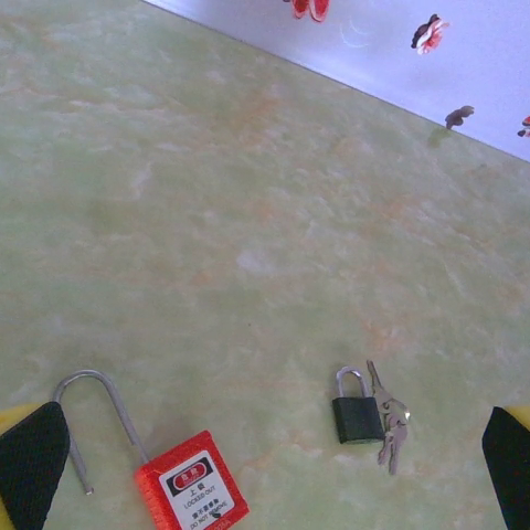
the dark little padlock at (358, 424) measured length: 5 centimetres.
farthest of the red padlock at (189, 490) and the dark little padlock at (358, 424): The dark little padlock.
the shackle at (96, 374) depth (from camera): 23 centimetres.
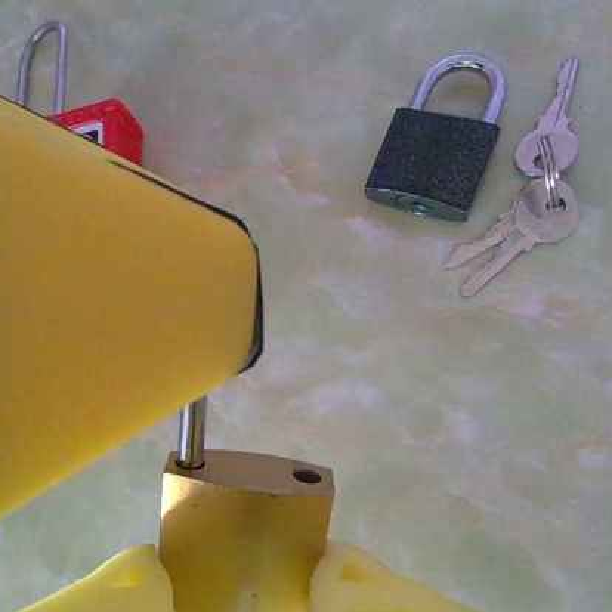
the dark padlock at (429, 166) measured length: 5 centimetres.
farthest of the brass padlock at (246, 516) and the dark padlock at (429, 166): The dark padlock.
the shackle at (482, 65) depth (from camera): 18 centimetres.
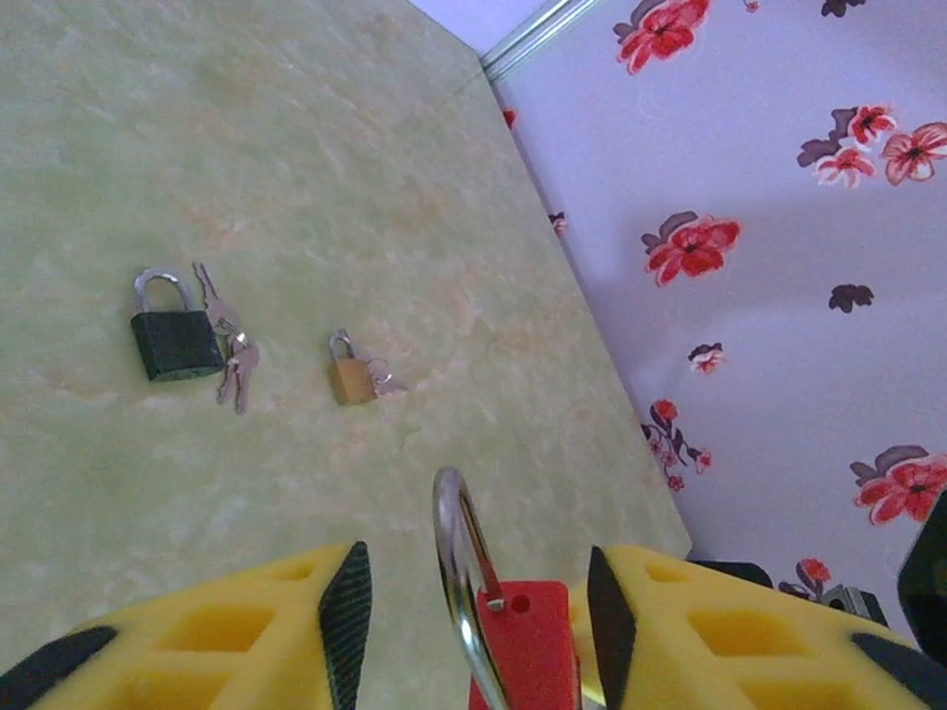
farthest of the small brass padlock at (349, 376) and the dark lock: The small brass padlock.
